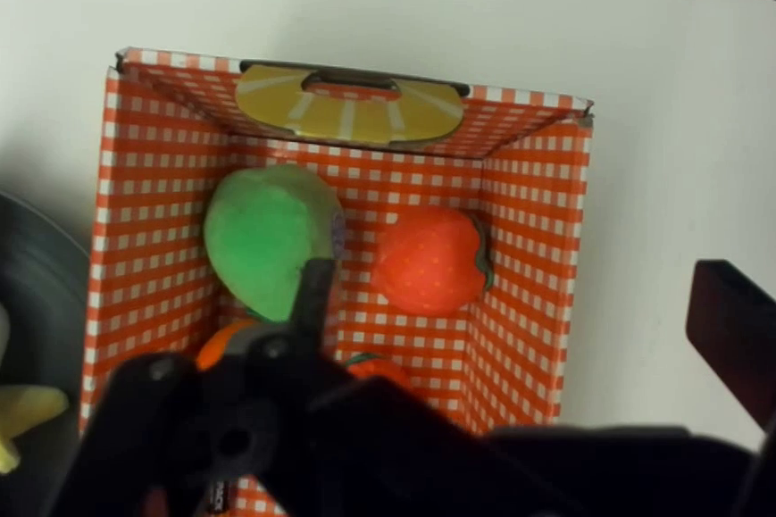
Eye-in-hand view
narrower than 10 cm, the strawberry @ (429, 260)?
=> Yes.
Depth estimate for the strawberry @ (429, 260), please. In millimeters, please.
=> 286 mm.
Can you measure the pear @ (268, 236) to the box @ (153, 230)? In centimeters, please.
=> 4.8 cm.
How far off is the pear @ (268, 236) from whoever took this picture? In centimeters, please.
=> 27.9 cm.
